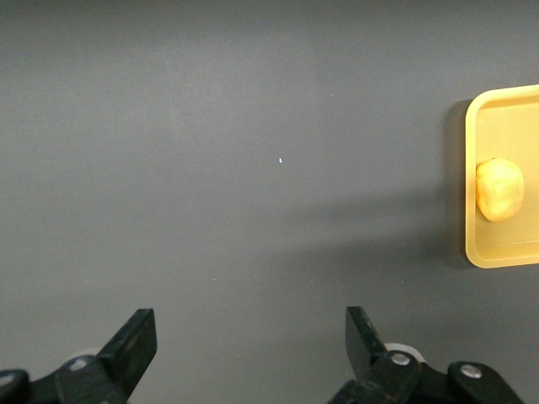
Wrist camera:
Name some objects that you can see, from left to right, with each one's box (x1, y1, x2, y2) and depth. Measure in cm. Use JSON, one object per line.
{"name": "yellow plastic tray", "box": [465, 85, 539, 268], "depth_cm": 48.7}
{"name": "yellow potato", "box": [476, 158, 525, 222], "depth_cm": 45.3}

